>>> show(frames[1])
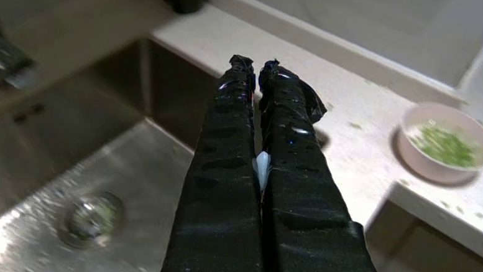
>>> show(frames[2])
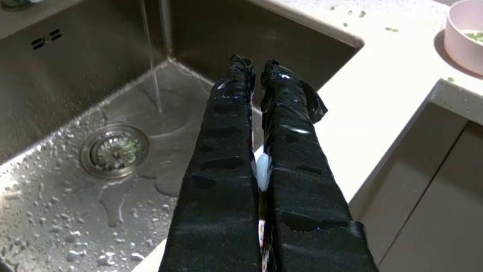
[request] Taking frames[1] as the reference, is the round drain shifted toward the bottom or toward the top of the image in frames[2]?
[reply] toward the top
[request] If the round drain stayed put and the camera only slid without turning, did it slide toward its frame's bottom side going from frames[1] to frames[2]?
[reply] yes
